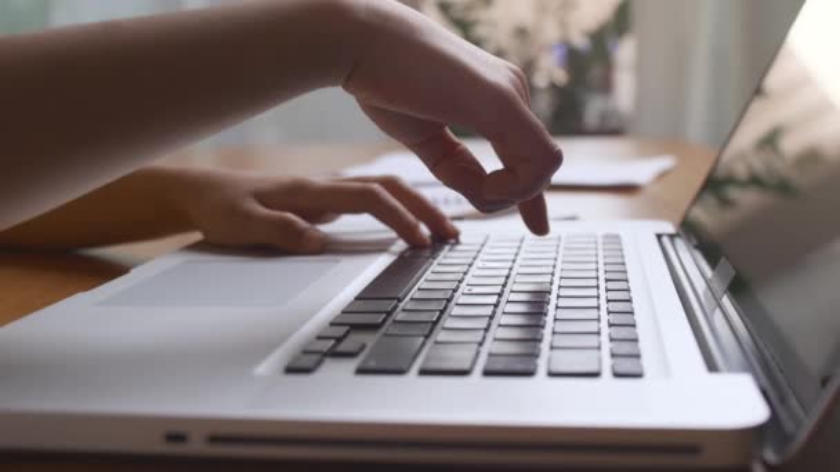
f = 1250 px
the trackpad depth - 21 inches
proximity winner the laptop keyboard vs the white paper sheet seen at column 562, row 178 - The laptop keyboard
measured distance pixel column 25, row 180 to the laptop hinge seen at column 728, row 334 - 10 inches
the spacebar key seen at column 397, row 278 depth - 21 inches
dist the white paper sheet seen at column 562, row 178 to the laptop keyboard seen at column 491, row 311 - 17 inches
